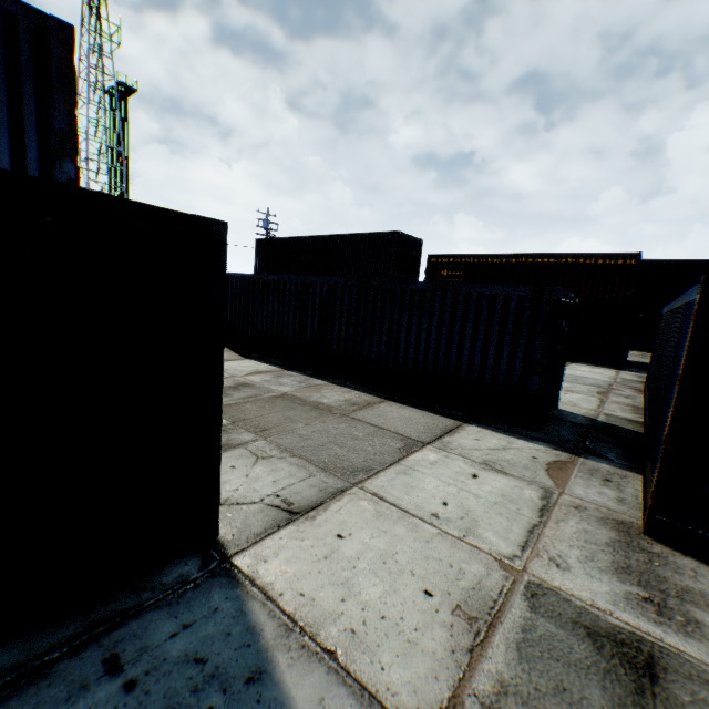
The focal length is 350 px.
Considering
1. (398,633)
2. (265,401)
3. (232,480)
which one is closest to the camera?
(398,633)

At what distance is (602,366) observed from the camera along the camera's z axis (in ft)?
61.8

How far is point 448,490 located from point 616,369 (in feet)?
58.9

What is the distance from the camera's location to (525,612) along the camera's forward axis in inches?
117

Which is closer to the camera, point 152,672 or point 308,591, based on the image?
point 152,672

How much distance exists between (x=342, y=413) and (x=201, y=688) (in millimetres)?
5471

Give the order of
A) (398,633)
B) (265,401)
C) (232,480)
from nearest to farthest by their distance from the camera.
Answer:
(398,633) → (232,480) → (265,401)

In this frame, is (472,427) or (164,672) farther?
(472,427)

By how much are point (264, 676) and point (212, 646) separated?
1.43ft

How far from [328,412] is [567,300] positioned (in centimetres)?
619

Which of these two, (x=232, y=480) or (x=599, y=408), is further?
(x=599, y=408)

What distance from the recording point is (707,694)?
2432 millimetres

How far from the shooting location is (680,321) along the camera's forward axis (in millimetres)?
5715

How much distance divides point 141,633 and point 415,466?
3.80 meters

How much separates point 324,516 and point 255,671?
172cm

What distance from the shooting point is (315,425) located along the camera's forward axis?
22.1 ft

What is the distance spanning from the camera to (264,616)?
2.72 m

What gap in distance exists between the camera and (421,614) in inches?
113

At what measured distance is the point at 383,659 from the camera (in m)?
2.47

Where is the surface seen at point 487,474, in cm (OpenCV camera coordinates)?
(202, 182, 537)

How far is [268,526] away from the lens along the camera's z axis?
12.3ft

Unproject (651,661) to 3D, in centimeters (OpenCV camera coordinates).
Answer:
(220, 228, 263)

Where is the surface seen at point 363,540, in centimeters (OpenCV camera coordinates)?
(10, 192, 368)
